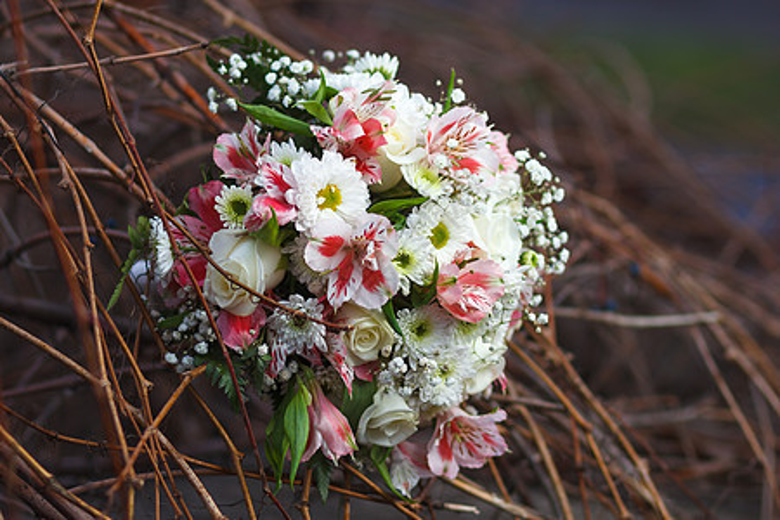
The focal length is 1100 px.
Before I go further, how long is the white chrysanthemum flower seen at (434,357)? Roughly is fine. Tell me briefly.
Somewhere around 65 mm.
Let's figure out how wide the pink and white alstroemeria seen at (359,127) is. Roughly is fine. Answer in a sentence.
I'd say 56 mm.
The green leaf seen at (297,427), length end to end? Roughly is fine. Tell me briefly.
Best guess, 64 mm.
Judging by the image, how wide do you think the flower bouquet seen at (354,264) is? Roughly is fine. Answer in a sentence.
That'd be about 269 mm.
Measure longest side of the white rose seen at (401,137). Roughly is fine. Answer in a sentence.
It measures roughly 64 mm.
